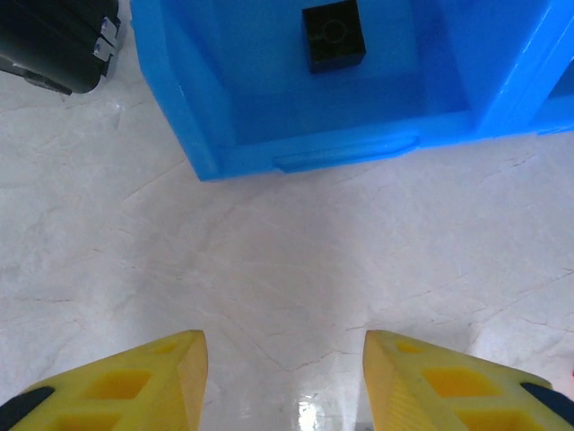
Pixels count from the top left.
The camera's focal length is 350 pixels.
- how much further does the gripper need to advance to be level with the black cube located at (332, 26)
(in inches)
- 6.4 inches
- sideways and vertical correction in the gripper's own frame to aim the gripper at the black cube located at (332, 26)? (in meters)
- 0.029 meters right, then 0.082 meters up
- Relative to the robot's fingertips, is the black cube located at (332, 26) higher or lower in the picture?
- higher
